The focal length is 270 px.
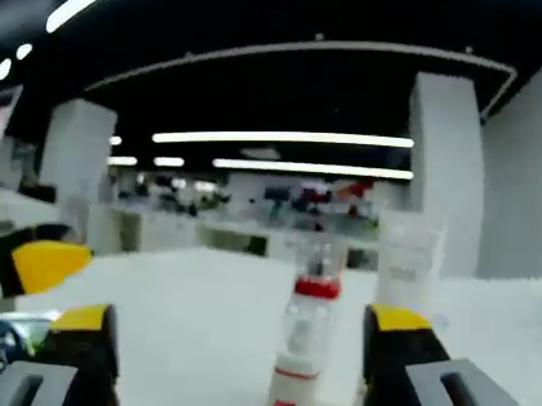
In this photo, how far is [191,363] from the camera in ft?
0.83

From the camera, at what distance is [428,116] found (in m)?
2.31

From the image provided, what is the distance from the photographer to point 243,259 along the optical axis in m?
0.97

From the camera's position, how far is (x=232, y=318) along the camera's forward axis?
41.3 cm

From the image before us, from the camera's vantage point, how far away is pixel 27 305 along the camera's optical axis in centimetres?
24.3

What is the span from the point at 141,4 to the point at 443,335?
3387 mm

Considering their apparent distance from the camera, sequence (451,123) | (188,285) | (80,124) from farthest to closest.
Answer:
1. (80,124)
2. (451,123)
3. (188,285)

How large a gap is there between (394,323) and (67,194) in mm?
4350

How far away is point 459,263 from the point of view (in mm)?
2092

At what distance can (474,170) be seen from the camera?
211.7 cm

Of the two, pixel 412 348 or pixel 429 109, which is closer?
pixel 412 348

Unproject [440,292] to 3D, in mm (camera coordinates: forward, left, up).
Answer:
(634, -492, -260)

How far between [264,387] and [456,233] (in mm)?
2624

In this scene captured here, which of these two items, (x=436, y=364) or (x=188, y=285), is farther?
(x=188, y=285)

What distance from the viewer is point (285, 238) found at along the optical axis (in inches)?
93.74

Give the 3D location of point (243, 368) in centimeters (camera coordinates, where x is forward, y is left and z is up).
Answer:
(26.1, 2.6, -18.7)

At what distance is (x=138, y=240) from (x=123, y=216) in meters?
0.47

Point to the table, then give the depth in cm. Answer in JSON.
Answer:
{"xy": [196, 320], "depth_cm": 37.6}
